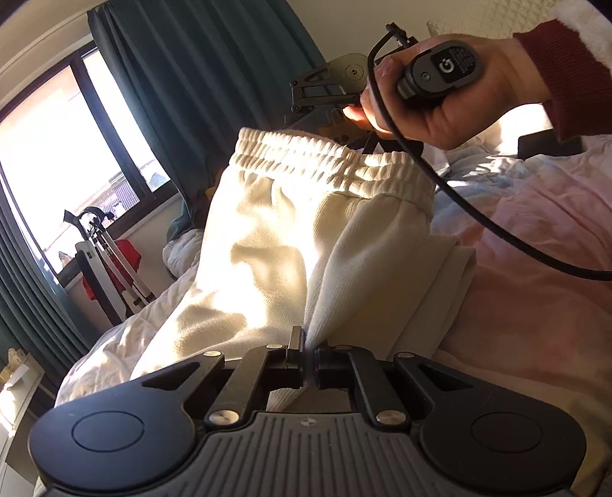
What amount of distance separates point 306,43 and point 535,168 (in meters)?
1.962

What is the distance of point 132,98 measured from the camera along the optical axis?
113.2cm

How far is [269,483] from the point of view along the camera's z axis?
0.040 m

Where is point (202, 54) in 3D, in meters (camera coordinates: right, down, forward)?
(-0.657, -1.309, 1.304)

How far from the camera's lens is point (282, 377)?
0.097 m

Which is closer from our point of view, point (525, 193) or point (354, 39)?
point (525, 193)

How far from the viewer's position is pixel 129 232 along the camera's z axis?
1374 mm

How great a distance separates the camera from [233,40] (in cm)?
137.3

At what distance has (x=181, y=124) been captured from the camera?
131.4 cm

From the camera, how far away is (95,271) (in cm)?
79.4

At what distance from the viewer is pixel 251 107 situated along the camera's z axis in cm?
153.0

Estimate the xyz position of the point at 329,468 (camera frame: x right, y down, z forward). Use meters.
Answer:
(0.004, 0.039, 0.045)

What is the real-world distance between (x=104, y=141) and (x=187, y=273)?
1.449m

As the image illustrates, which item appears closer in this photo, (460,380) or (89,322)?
(460,380)

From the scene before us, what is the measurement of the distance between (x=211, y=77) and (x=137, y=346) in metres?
1.613

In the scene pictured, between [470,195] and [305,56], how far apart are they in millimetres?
1917

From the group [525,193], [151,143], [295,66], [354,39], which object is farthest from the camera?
[295,66]
